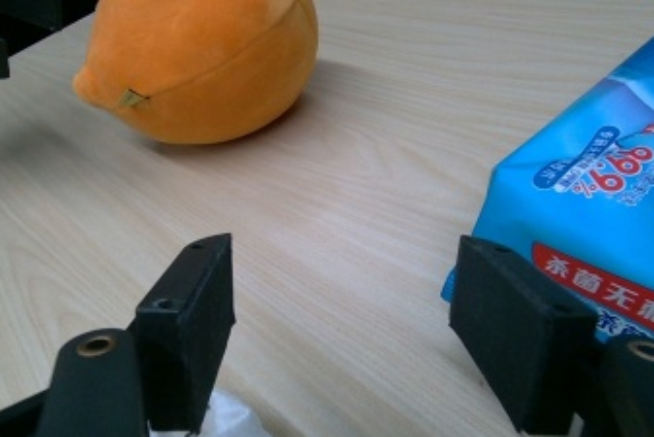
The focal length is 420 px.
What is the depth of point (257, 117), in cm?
25.3
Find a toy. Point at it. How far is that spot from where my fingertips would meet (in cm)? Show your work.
Where the fingertips would meet: pixel (335, 257), depth ≈ 11.2 cm
Toy: pixel (198, 67), depth ≈ 22.0 cm
Ahead = object depth - fingertip depth = 22.0 - 11.2 = 10.8 cm
Right of the fingertips ≈ -6.3 cm
Down from the fingertips ≈ -9.3 cm
Straight-line distance = √(ahead² + right² + down²) = √(10.8² + (-6.3)² + (-9.3)²) = 15.6 cm
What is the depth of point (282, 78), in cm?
24.2
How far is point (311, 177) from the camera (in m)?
0.24
